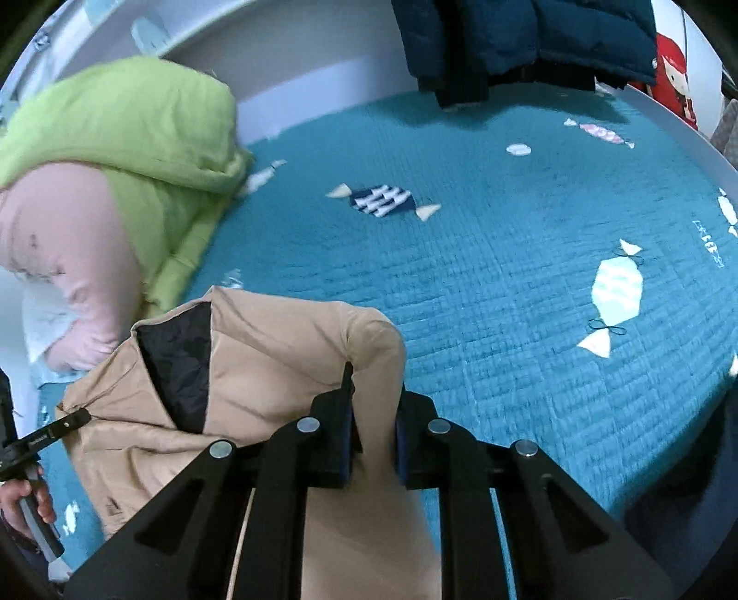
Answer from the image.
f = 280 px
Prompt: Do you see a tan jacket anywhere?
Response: yes

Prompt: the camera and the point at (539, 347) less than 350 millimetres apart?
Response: yes

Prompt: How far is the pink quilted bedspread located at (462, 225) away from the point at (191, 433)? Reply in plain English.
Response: The camera can't see the pink quilted bedspread from here.

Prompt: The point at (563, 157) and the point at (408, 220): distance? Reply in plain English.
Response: The straight-line distance between the point at (563, 157) and the point at (408, 220) is 327 millimetres.

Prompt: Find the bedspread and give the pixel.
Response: (508, 259)

